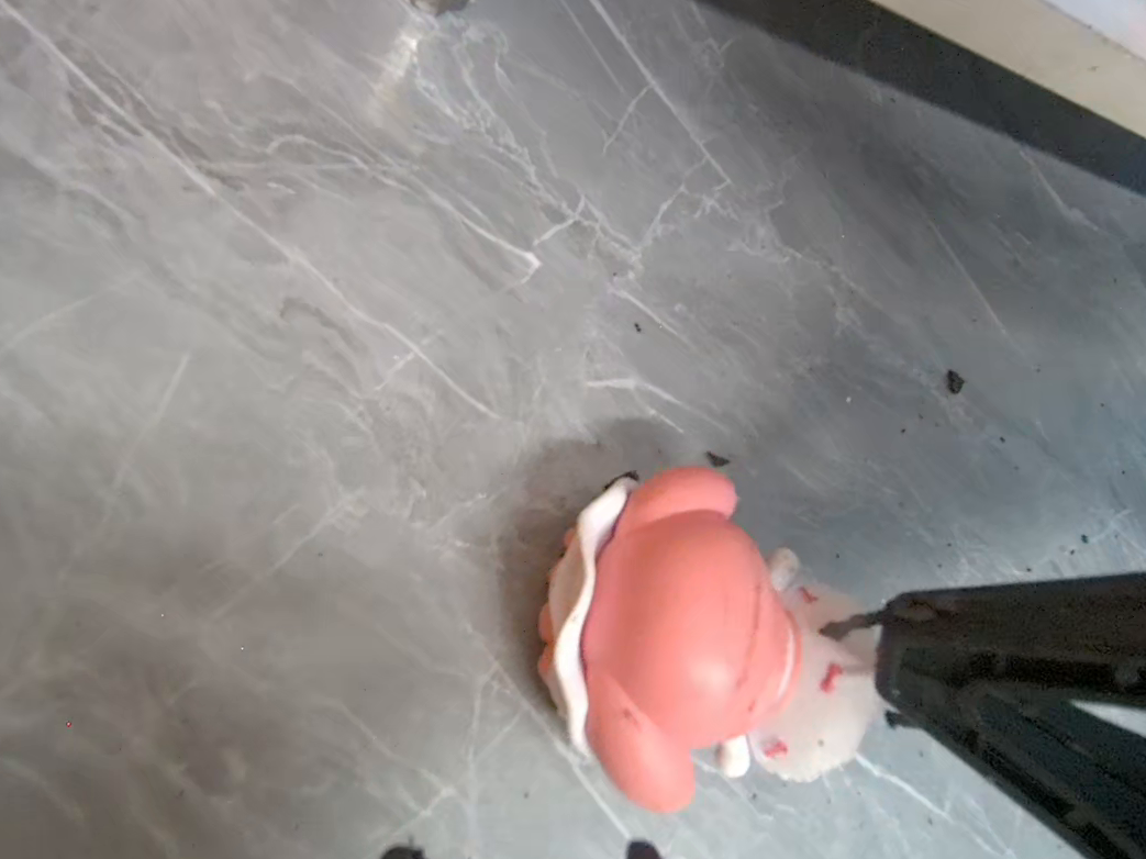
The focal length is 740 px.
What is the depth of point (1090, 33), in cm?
16.9
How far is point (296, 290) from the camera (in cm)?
14.1
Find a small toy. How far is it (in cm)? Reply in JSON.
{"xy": [691, 659], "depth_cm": 12.5}
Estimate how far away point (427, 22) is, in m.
0.17
